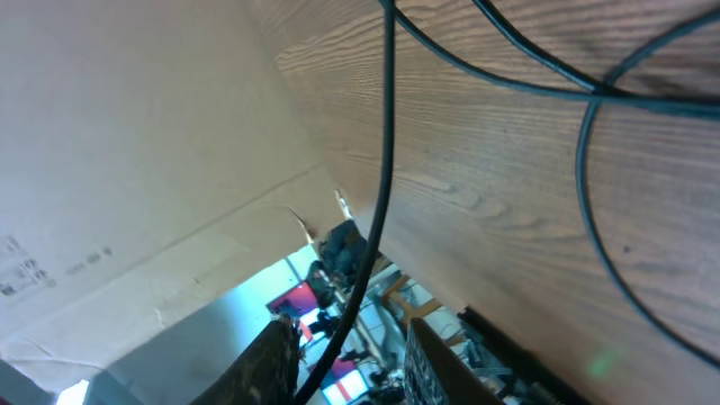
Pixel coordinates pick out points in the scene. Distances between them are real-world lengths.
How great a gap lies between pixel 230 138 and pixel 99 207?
0.253 metres

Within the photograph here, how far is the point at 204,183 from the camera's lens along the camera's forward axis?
694 mm

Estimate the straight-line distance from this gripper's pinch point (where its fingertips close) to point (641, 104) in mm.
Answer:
151

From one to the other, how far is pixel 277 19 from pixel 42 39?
14.18 inches

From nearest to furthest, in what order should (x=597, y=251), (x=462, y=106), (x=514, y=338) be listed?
1. (x=597, y=251)
2. (x=462, y=106)
3. (x=514, y=338)

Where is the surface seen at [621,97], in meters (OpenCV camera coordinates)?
(0.112, -0.044, 0.153)

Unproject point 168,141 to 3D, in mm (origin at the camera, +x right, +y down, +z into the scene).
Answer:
(-337, -107, 649)

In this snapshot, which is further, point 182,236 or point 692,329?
point 182,236

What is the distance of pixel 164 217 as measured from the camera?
2.236 ft

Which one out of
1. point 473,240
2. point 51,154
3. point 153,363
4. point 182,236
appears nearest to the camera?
point 473,240

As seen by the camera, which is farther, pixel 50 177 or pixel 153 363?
pixel 153 363

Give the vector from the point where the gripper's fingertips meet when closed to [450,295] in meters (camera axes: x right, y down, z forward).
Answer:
(0.125, 0.091, 0.390)

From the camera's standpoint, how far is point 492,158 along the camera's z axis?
0.259 metres

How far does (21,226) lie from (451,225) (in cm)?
68.6

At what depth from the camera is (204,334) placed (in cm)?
325.4

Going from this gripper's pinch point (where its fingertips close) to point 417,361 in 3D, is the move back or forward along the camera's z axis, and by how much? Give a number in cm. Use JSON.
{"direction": "back", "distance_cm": 1.8}

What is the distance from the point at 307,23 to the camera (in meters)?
0.427

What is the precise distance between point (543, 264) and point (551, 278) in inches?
0.46

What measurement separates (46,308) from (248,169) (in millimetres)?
429

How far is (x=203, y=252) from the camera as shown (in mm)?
728

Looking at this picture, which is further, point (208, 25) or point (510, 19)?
point (208, 25)

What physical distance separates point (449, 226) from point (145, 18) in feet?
1.918

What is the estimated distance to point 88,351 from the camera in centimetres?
69.0

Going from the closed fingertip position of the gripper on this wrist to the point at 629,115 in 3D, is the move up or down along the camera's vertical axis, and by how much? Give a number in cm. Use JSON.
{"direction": "up", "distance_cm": 7.2}

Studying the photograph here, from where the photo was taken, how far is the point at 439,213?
38.1cm

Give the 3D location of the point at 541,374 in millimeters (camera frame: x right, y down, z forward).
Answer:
(184, 172, 360)

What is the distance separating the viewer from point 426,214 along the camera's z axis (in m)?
0.413
